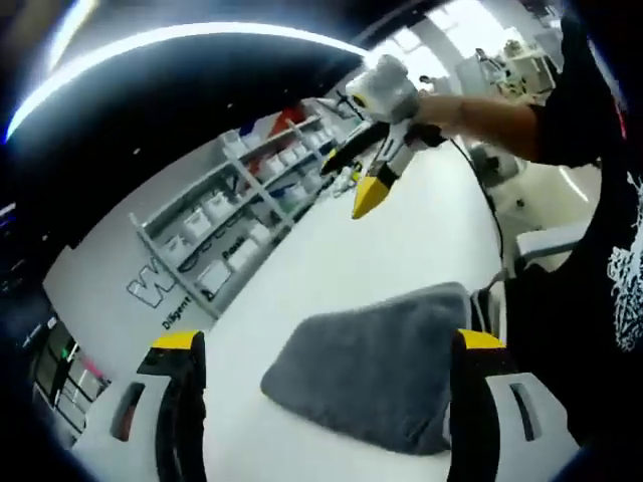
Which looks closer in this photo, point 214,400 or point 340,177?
point 214,400

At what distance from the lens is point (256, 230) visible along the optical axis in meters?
2.800

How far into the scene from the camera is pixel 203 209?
84.47 inches

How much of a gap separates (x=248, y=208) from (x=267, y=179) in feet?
1.802

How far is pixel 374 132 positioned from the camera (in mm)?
267

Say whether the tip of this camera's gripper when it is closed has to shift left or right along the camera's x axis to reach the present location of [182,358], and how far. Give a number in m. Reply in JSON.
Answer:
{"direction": "left", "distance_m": 0.061}

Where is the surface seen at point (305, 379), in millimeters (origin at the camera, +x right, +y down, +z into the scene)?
(-28, 203, 265)

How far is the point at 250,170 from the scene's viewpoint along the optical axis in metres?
3.366

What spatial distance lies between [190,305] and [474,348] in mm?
2884

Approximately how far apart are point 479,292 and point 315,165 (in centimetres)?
459.6

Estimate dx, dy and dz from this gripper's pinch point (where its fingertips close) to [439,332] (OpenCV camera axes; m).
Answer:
(0.119, 0.044, 0.056)

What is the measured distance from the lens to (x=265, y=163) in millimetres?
2975

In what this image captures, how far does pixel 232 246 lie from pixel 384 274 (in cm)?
285.5

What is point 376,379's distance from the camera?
0.635ft

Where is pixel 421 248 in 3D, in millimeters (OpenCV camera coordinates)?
(176, 15, 362)

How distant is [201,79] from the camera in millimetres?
1819

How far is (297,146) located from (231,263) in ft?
7.582

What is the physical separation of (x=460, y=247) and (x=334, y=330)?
24.1 cm

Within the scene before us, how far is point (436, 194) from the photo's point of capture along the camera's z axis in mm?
465

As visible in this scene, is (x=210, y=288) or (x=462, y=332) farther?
(x=210, y=288)

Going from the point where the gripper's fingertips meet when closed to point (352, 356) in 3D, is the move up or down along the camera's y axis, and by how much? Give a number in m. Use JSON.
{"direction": "down", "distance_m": 0.101}

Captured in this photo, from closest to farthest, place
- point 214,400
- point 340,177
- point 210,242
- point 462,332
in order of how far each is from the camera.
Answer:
point 462,332 < point 214,400 < point 340,177 < point 210,242

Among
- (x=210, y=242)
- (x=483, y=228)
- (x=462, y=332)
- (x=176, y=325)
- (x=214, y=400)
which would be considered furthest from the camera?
(x=210, y=242)

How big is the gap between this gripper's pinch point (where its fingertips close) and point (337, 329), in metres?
0.213

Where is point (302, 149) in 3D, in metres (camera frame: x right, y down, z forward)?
(-0.394, -1.634, 3.567)

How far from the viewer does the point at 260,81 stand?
9.366 feet

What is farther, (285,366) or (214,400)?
(214,400)
